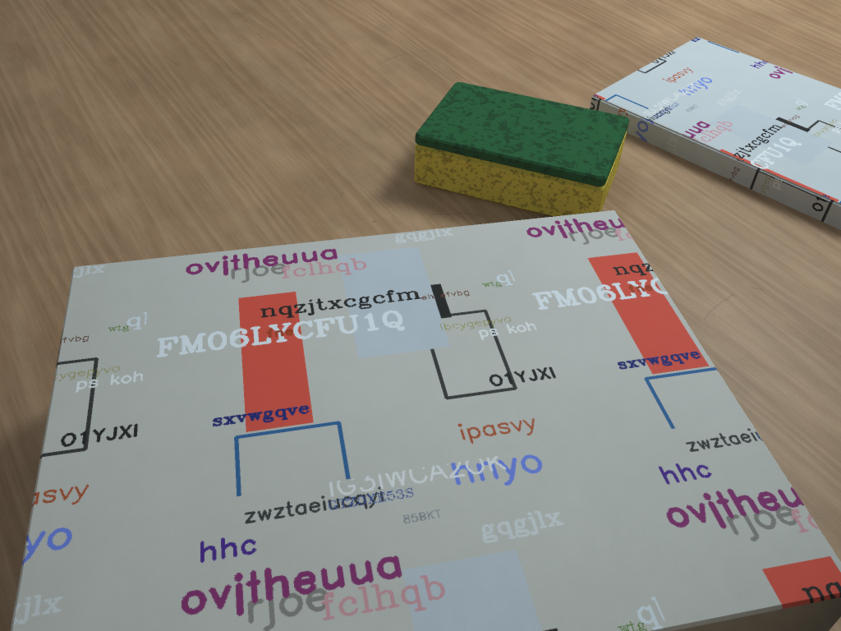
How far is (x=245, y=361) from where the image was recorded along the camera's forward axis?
0.248 metres

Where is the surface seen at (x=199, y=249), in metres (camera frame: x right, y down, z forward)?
(-0.108, -0.032, 0.385)

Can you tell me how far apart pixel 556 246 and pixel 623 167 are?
17.7 centimetres

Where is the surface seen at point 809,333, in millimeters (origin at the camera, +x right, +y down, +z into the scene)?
(175, 8, 353)

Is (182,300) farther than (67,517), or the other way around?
(182,300)

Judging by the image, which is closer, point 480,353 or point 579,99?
point 480,353

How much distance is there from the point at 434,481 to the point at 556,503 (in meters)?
0.034

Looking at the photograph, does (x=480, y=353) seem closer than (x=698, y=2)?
Yes

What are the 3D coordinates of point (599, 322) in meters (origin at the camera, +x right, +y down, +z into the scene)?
(0.061, 0.002, 0.266)

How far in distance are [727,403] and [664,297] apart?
0.161 feet

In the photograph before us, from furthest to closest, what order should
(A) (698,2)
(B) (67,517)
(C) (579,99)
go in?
(A) (698,2)
(C) (579,99)
(B) (67,517)

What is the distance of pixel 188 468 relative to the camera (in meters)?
0.219

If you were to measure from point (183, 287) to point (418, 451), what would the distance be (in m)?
0.106

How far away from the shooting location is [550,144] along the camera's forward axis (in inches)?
15.97

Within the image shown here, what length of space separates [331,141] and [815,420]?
0.961ft

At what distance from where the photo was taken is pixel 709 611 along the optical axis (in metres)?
0.192

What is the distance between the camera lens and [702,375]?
0.249 metres

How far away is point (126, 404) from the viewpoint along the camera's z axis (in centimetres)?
23.4

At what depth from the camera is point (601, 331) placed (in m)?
0.262

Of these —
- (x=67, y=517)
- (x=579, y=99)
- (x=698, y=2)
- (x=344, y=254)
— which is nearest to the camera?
(x=67, y=517)

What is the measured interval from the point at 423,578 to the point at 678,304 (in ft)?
0.716

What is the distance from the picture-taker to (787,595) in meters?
0.196

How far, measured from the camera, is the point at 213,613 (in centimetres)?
18.9
